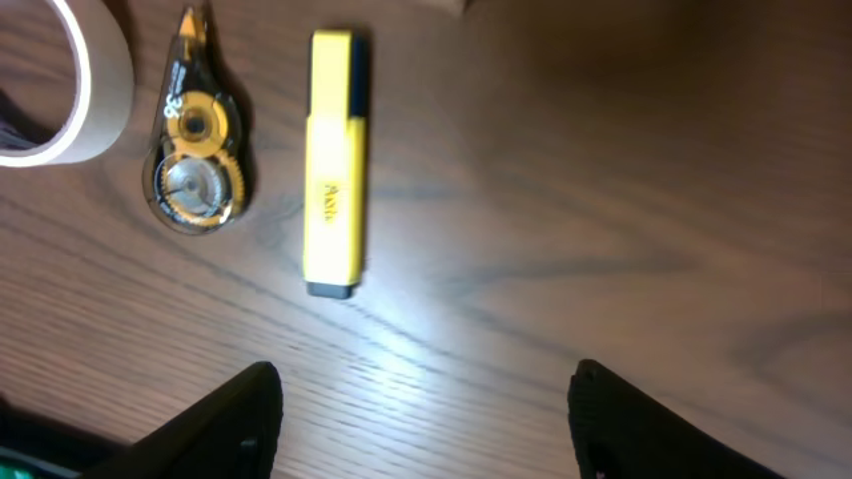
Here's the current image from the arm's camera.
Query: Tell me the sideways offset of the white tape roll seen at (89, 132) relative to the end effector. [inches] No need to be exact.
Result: left 6
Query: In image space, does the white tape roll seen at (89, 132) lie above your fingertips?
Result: yes
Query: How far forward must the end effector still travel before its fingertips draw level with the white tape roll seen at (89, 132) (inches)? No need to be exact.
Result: 5
